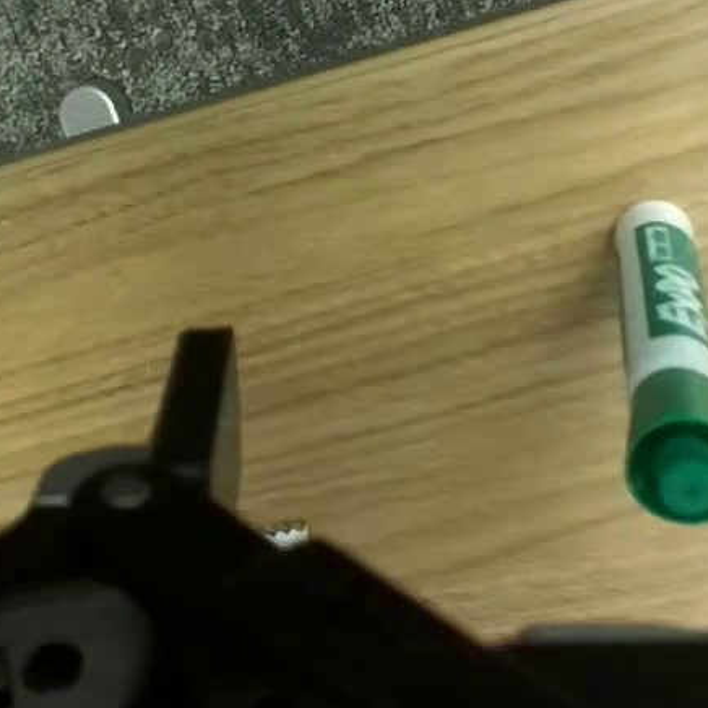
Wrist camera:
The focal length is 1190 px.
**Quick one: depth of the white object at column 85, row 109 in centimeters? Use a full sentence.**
In camera coordinates, the white object at column 85, row 109 has a depth of 114 centimetres.

